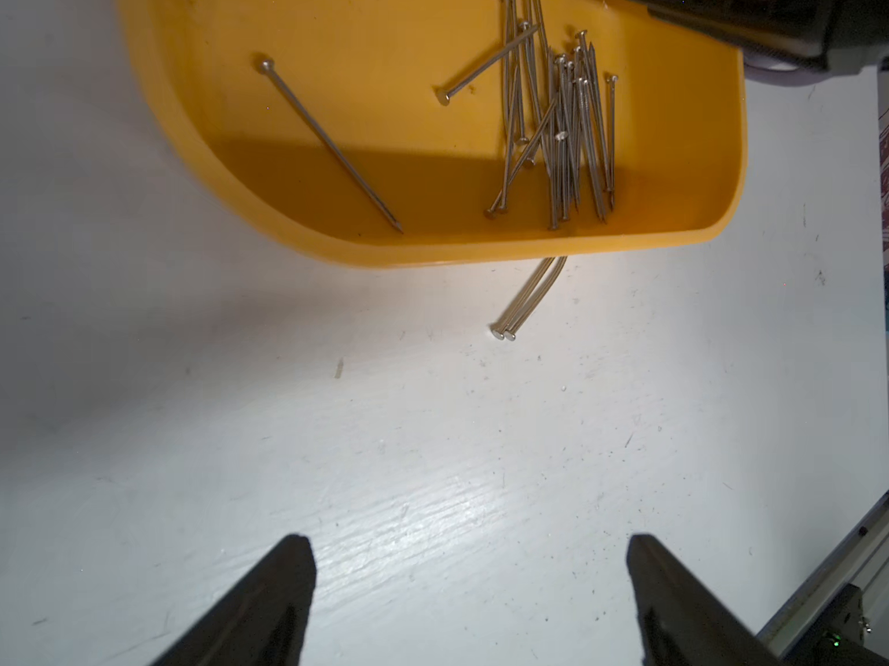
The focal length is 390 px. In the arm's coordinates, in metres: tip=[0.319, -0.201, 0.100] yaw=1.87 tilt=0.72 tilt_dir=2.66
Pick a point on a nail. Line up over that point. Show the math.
Nail: pixel (505, 51)
Going straight down, the gripper lands at: (369, 459)
Error right in the image ≈ 0.063 m
Error up in the image ≈ 0.184 m
Image right, in the arm's axes = (cos(yaw), sin(yaw)) = (cos(1.87), sin(1.87)) = (-0.295, 0.956)
Image up, in the arm's axes = (-sin(yaw), cos(yaw)) = (-0.956, -0.295)
Move = error right × image right + error up × image up = 0.063 × (-0.295, 0.956) + 0.184 × (-0.956, -0.295) = (-0.194, 0.006) m
New position = tip + move = (0.319, -0.201) + (-0.194, 0.006) = (0.125, -0.195) m
Length of the move = √((-0.194)² + 0.006²) = 0.194 m
Lined up before the move (within 0.02 m)? 0.194 ≥ 0.02, so no
